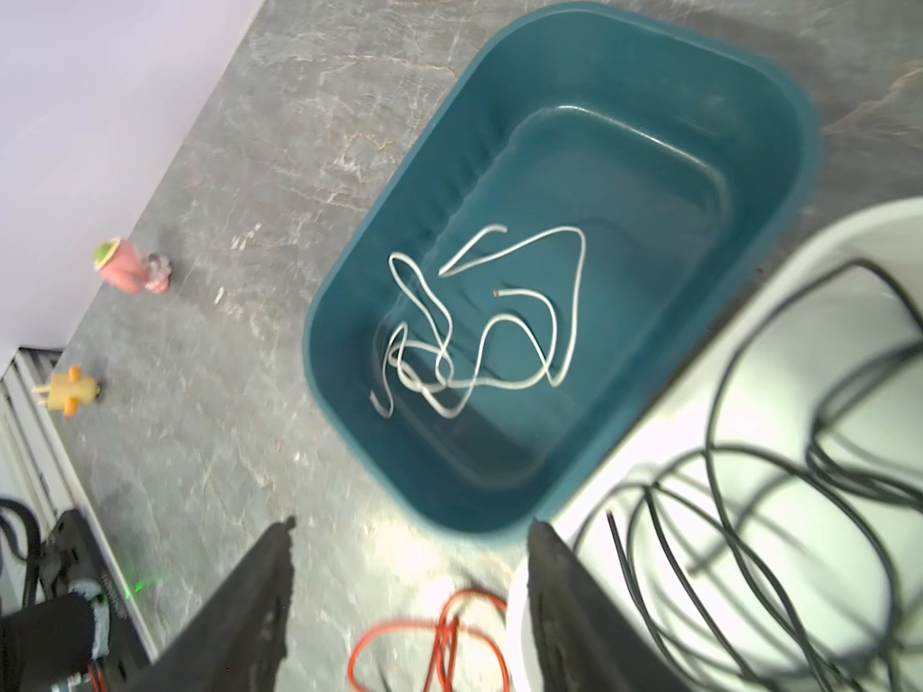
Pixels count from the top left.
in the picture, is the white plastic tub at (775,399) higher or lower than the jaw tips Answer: higher
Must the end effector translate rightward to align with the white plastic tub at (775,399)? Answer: yep
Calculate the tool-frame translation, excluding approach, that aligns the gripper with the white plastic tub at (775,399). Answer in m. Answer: right by 0.177 m; down by 0.036 m
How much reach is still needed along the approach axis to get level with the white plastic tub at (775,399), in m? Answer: 0.094 m
